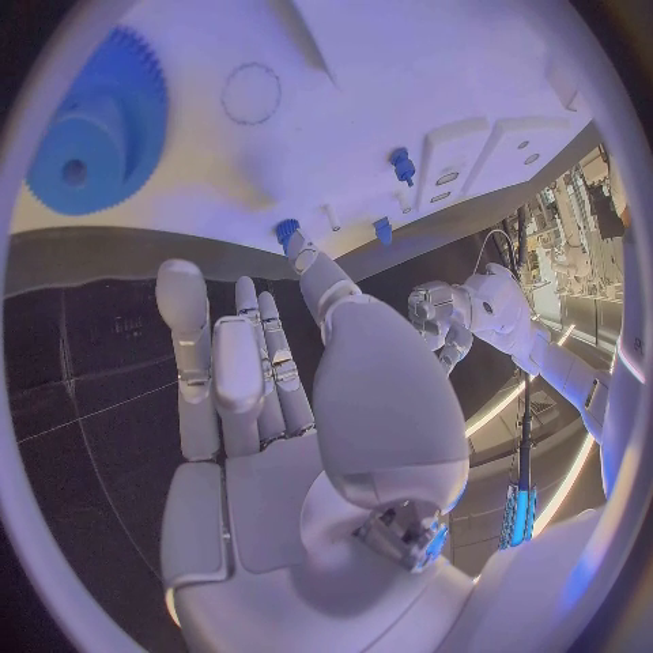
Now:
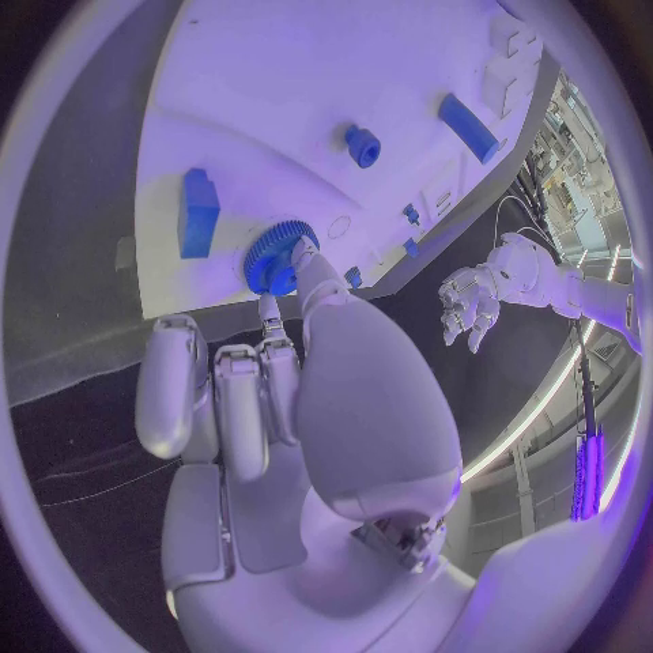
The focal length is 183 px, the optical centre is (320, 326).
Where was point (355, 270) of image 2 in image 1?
[293, 222]
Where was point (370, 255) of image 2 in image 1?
[323, 209]
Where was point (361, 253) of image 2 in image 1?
[308, 200]
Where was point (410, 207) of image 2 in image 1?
[403, 152]
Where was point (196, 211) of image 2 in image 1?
moved
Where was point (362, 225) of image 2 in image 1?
[313, 134]
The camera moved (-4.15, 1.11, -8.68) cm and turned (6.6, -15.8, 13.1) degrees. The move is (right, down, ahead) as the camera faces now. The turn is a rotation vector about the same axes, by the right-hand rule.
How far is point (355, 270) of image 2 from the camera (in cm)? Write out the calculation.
In image 1: (293, 222)
Lens distortion: too large to triangulate
Depth ≈ 24.7 cm
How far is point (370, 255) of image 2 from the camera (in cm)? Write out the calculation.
In image 1: (323, 209)
Lens distortion: too large to triangulate
Depth ≈ 24.9 cm
